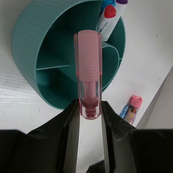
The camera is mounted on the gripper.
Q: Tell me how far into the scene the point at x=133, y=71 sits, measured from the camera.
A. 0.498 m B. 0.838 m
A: A.
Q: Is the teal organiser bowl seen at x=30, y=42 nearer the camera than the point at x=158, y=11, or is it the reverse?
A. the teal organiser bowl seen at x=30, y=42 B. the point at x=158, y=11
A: A.
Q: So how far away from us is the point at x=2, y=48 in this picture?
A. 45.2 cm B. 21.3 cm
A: B.
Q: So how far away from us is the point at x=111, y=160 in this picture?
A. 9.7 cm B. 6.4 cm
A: B.
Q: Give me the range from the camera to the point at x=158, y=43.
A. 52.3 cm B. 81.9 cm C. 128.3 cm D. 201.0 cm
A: A.
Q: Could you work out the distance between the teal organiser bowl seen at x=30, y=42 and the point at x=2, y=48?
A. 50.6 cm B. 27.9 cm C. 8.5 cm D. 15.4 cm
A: C.
